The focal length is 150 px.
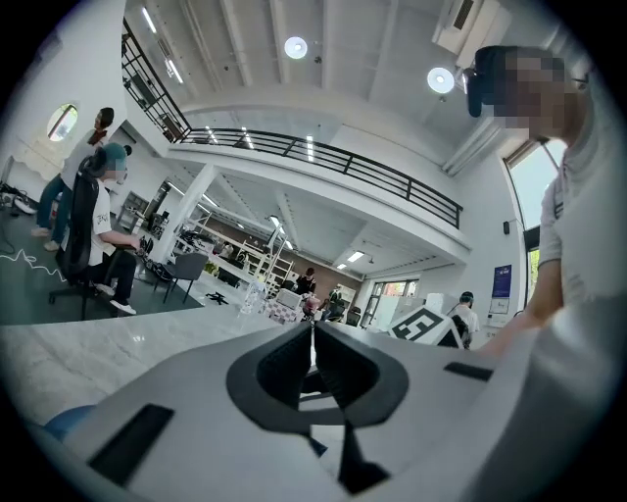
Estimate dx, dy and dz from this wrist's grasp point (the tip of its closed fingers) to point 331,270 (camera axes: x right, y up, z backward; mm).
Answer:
(846, -831, -6272)

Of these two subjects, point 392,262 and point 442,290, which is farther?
point 392,262

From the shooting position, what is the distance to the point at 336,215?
328.4 centimetres

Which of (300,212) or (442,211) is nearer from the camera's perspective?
(442,211)

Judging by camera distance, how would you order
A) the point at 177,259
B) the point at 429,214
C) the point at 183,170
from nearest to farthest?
the point at 177,259, the point at 429,214, the point at 183,170

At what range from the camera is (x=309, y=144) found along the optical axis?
305.3 cm

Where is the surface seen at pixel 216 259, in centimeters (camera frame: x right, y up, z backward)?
(-180.2, -17.7, -249.3)

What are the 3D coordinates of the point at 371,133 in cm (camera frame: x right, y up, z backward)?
(151.5, 295.0, -303.6)

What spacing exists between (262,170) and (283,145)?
4.417 ft

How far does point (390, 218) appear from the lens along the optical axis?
7.219 ft

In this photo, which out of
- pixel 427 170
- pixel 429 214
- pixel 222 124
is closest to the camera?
pixel 429 214

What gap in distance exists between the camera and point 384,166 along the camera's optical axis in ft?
8.556

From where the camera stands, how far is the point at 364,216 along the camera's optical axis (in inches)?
91.75

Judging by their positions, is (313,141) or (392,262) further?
(392,262)

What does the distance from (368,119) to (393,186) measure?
2.256 meters

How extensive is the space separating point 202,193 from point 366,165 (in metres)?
3.555

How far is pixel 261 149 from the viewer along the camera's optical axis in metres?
2.898

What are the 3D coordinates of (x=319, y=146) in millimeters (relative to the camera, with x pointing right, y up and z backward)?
(168, 2223, -2800)

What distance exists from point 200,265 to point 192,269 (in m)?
0.119

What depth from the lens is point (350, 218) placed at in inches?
123.88

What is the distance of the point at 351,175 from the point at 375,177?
0.496 metres

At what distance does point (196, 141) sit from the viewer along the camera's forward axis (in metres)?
3.206

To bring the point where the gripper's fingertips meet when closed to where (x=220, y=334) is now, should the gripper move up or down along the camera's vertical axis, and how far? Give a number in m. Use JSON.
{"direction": "down", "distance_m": 0.289}

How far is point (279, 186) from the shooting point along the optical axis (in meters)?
2.556

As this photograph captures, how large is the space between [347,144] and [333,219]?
1.814 m

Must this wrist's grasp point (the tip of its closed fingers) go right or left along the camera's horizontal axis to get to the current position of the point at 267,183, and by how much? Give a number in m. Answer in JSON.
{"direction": "left", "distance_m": 0.839}

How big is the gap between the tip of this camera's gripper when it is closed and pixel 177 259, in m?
2.114
